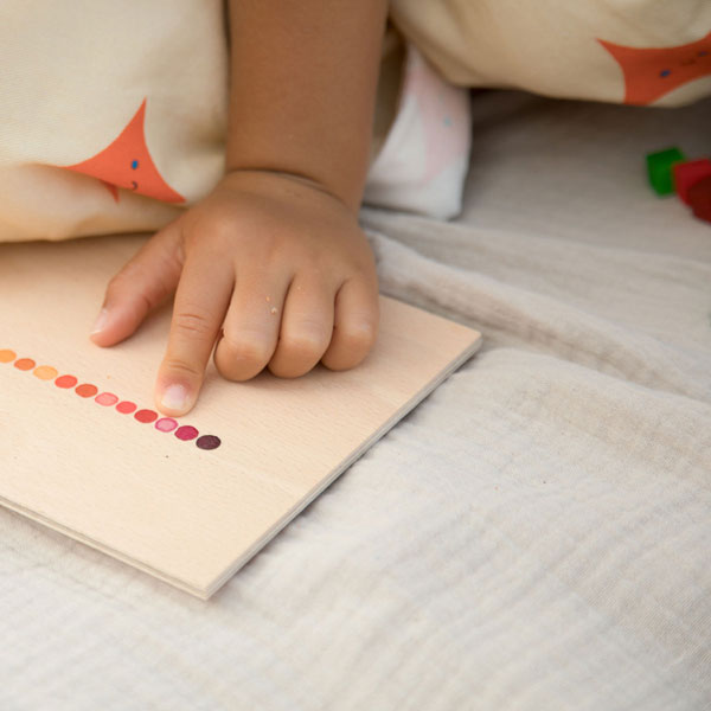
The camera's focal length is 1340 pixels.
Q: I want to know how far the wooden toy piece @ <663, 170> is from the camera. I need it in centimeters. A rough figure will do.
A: roughly 42 cm
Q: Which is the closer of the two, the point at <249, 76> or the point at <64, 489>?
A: the point at <64, 489>
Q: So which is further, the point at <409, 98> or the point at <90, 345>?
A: the point at <409, 98>
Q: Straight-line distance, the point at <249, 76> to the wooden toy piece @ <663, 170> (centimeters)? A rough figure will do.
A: roughly 14 cm
